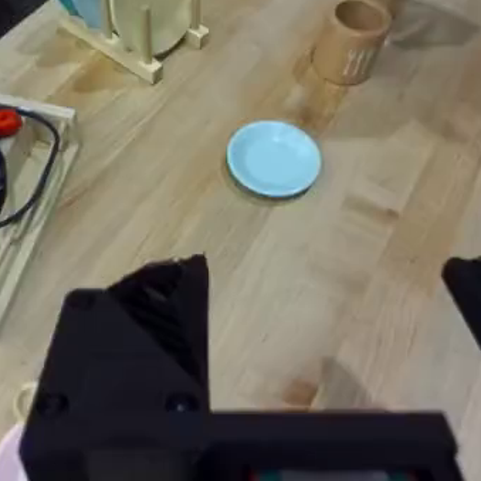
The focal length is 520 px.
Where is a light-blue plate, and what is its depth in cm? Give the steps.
Position in the image: (273, 149)
Endpoints: (227, 158), (319, 158)
Apparent size = 319 - 227 = 92 px
Real size ≈ 7.8 cm
Depth = focal length * real size / apparent size = 520 * 7.8 / 92 = 44.1 cm
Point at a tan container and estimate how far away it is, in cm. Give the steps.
Position in the image: (348, 46)
Endpoints: (332, 81), (368, 0)
Apparent size = sqrt((368 - 332)^2 + (81 - 0)^2) = 89 px
Real size ≈ 7.9 cm
Depth = focal length * real size / apparent size = 520 * 7.9 / 89 = 46.2 cm
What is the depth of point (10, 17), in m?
1.653
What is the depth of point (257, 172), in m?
0.434
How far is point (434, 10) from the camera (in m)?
0.568
